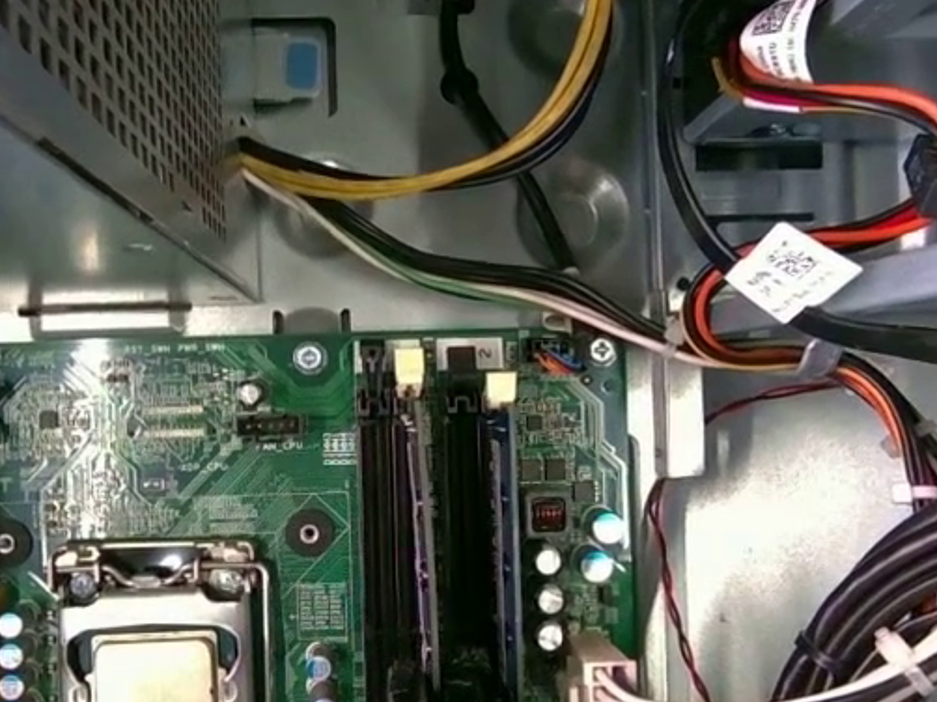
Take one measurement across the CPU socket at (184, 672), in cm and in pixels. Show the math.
Physical span ≈ 5.0 cm
Endpoints: (61, 680), (269, 667)
Apparent span = √((269 − 61)² + (680 − 667)²) = 208 px
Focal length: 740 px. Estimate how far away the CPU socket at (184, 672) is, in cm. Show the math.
Distance = focal length × physical span / apparent span = 740 × 5.0 / 208 = 17.8 cm
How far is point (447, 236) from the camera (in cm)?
19.4
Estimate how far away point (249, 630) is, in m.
0.179
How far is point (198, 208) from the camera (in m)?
0.131
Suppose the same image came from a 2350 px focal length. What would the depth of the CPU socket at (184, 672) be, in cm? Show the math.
Distance = focal length × physical span / apparent span = 2350 × 5.0 / 208 = 56.5 cm
